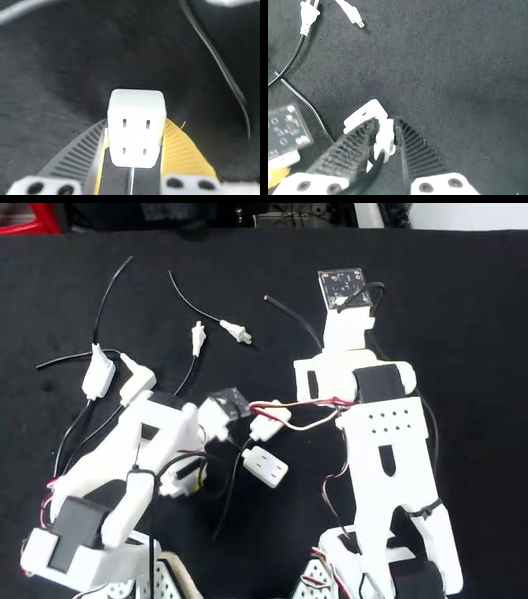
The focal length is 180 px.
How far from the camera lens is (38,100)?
0.369ft

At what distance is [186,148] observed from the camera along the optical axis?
3.73 inches

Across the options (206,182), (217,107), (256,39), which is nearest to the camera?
(206,182)

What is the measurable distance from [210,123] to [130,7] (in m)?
0.092

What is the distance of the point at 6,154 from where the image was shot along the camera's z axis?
0.135m

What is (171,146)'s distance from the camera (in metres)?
0.098

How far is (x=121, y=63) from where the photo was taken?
0.103m

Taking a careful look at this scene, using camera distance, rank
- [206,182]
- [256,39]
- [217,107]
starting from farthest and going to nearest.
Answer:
[217,107] → [256,39] → [206,182]

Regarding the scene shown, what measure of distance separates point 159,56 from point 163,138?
0.159 ft

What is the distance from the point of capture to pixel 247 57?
105 mm

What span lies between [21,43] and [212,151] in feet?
0.483

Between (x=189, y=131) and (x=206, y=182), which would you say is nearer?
(x=206, y=182)

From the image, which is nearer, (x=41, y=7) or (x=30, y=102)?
(x=41, y=7)

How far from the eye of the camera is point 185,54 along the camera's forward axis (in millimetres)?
102

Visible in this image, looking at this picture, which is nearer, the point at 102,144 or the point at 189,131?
the point at 102,144

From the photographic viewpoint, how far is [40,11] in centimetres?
8.8

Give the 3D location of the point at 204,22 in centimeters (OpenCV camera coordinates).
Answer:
(4.0, -3.7, 9.4)

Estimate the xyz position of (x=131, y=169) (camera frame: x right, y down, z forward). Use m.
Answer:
(0.005, 0.061, 0.152)

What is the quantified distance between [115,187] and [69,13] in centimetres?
14.1

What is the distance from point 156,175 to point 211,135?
0.057 metres

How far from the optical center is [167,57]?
0.103m

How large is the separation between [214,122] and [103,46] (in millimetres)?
91

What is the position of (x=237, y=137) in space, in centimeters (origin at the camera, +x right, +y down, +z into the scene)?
(8.3, 3.2, 13.7)
